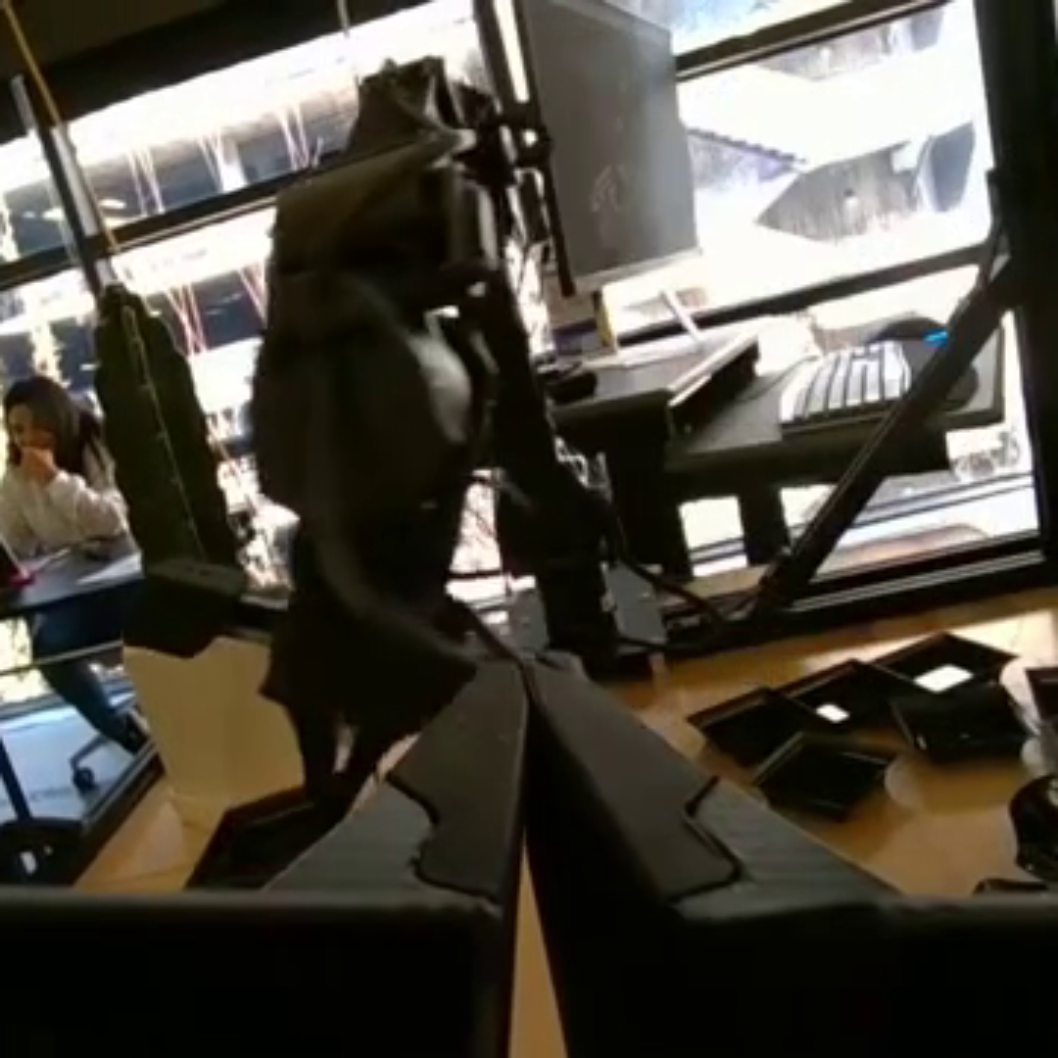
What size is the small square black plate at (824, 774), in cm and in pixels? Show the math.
Actual span ≈ 6.0 cm
Opposite edges: (765, 762), (877, 789)
Apparent span = √((877 − 765)² + (789 − 762)²) = 115 px
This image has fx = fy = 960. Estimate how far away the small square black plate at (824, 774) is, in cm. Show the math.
Distance from the camera = focal length × actual span ÷ apparent span = 960 × 6.0 ÷ 115 = 50.1 cm
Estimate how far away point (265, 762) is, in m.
0.656
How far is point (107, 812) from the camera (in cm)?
70.8
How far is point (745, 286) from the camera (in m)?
3.216
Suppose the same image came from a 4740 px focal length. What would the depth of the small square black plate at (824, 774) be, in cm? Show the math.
Distance from the camera = focal length × actual span ÷ apparent span = 4740 × 6.0 ÷ 115 = 247.3 cm
